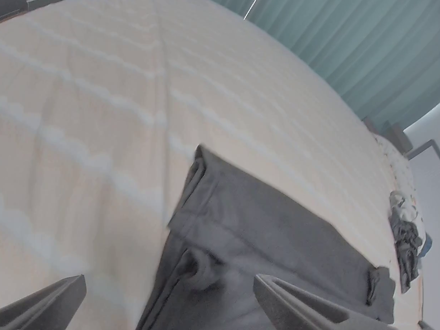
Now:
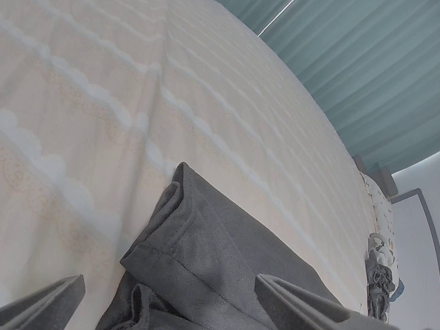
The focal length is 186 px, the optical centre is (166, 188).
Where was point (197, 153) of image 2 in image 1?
[210, 136]
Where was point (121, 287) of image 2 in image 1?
[168, 245]
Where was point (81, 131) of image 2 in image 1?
[116, 133]
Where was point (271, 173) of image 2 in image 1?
[278, 144]
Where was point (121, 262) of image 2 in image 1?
[168, 225]
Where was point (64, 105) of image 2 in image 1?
[97, 115]
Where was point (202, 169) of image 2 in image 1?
[216, 148]
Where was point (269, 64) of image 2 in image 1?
[260, 44]
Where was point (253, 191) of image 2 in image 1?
[264, 161]
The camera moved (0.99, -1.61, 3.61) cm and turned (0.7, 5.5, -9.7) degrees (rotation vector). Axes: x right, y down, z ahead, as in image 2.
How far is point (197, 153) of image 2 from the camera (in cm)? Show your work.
In image 1: (210, 136)
Lens distortion: small
Corrected for the turn = (210, 136) rotated by (-0.7, -5.5, 9.7) degrees = (199, 146)
Parallax in y = 146 - 153 = -7 px, too small to triangulate
Depth by eye ≈ 18.3 cm
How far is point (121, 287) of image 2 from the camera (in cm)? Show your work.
In image 1: (168, 245)
Lens distortion: too large to triangulate
Depth by eye ≈ 10.4 cm
